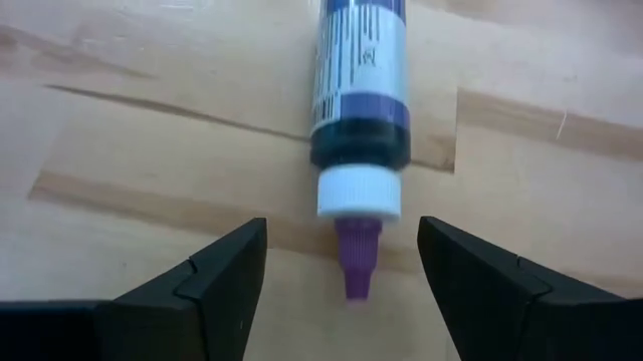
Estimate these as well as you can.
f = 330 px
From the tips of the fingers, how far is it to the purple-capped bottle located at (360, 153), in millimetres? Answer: 29
